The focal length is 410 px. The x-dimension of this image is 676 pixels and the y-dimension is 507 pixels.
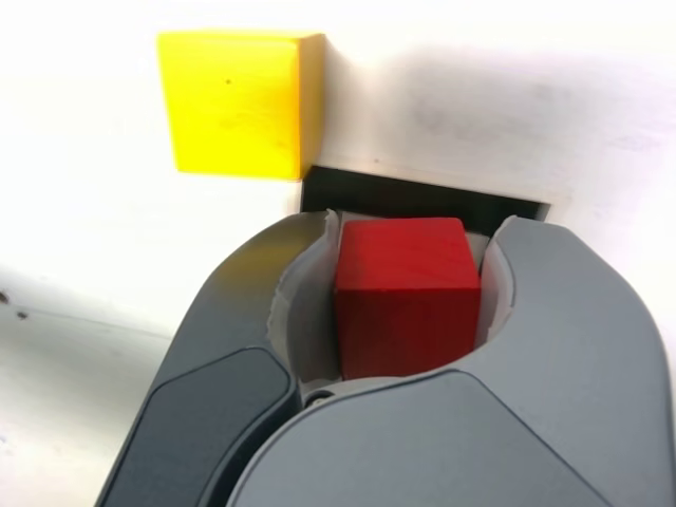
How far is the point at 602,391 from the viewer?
0.059m

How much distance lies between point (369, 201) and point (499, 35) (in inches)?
2.85

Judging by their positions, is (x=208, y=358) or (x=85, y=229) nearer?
(x=208, y=358)

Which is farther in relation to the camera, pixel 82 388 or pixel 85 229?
pixel 82 388

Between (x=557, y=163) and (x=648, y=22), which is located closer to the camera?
(x=648, y=22)

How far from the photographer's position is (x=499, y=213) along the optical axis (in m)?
0.163

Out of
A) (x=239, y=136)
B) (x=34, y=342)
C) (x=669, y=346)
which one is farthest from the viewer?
(x=34, y=342)

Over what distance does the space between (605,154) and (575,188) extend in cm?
1.5

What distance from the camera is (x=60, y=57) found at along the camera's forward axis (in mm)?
156

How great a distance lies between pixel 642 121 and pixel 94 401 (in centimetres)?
32.1

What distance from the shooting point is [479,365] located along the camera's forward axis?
63 millimetres

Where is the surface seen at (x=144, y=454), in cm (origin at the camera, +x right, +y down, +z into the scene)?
(-2.8, 3.0, 6.1)

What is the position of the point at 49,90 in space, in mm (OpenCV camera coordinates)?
(-114, -65, 163)

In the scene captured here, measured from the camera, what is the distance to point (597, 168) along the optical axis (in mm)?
149

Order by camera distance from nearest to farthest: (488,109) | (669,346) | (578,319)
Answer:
1. (578,319)
2. (488,109)
3. (669,346)

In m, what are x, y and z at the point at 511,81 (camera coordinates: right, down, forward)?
(0.060, -0.058, 0.139)

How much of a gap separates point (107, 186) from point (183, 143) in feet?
0.263

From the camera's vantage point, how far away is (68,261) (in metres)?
0.207

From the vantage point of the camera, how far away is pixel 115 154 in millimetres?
173

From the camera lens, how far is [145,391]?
25.1 centimetres

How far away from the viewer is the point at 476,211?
6.44 inches

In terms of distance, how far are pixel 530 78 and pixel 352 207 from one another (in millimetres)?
78

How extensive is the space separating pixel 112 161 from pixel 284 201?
7.6 centimetres
